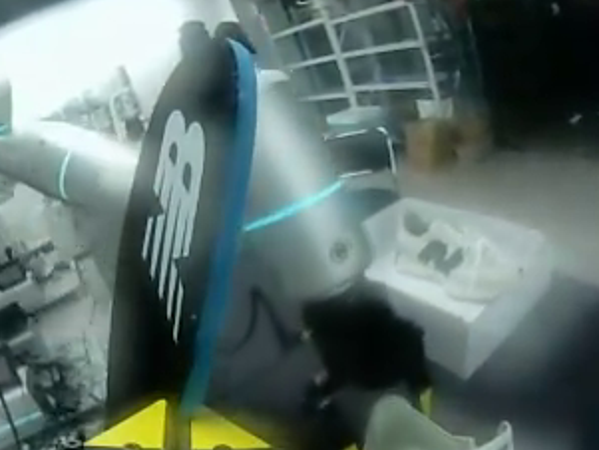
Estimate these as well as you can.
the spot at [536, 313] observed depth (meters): 0.62
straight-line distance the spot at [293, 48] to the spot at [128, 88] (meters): 4.11
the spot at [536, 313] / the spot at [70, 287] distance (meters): 3.38
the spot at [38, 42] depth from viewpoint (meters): 3.62
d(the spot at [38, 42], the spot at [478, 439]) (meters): 4.90
